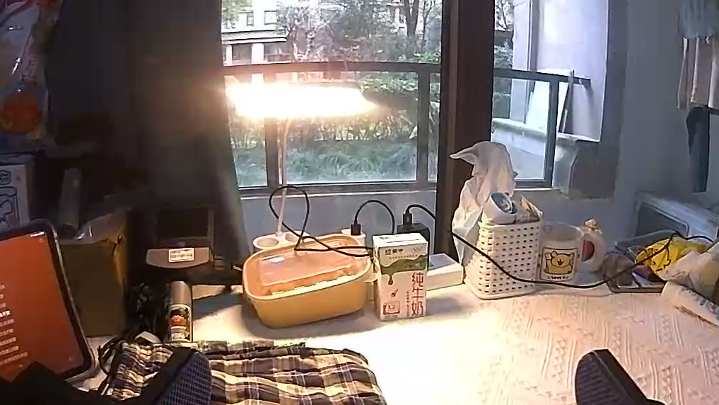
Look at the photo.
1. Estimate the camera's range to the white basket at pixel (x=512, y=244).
59.7 cm.
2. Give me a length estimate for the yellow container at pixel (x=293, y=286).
16.2 cm.
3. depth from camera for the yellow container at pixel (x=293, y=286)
52.3 cm.
